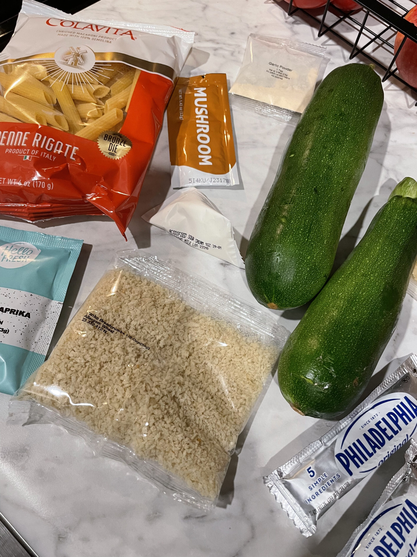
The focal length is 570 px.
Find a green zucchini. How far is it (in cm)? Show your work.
Position in the image: (313, 189)
Opposite edges: (268, 306), (362, 66)
Size in the image = √((362 - 268)² + (306 - 66)²) = 258 px
Actual size ≈ 18.6 cm
Depth = focal length × actual size / size in the image = 570 × 18.6 / 258 = 41.1 cm
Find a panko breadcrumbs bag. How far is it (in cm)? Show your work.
Position in the image: (157, 375)
Opposite edges: (32, 375), (268, 375)
Size in the image = 268 - 32 = 236 px
Actual size ≈ 16.2 cm
Depth = focal length × actual size / size in the image = 570 × 16.2 / 236 = 39.1 cm
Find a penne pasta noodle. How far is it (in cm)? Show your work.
Position in the image: (67, 106)
Opposite edges: (57, 81), (78, 131)
Size in the image = √((78 - 57)² + (131 - 81)²) = 54 px
Actual size ≈ 4.2 cm
Depth = focal length × actual size / size in the image = 570 × 4.2 / 54 = 44.3 cm
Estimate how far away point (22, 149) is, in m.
0.419
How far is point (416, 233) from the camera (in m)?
0.404
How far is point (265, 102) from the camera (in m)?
0.504
